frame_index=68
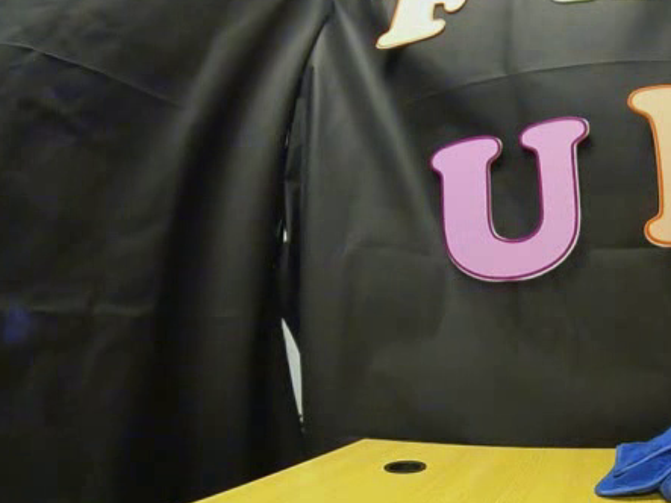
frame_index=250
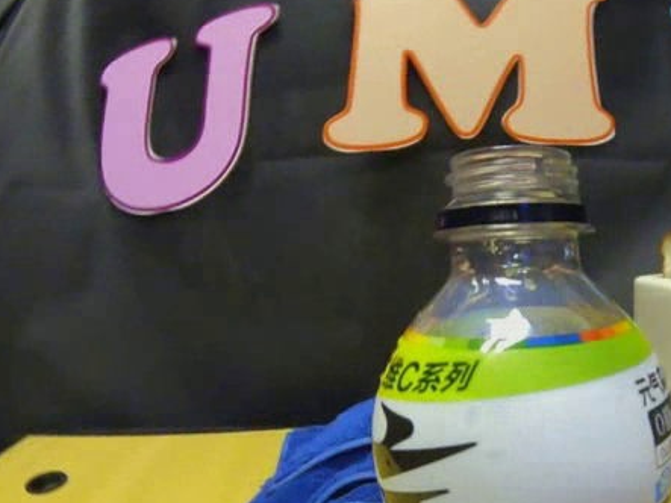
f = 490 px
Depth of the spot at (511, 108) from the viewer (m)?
0.624 metres
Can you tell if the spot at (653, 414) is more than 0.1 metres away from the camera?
no
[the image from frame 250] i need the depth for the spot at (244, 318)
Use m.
0.692 metres
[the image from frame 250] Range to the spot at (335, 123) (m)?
0.664 metres
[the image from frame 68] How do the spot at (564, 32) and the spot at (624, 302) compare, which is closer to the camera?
the spot at (624, 302)
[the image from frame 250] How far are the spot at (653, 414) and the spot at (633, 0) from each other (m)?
0.832 metres
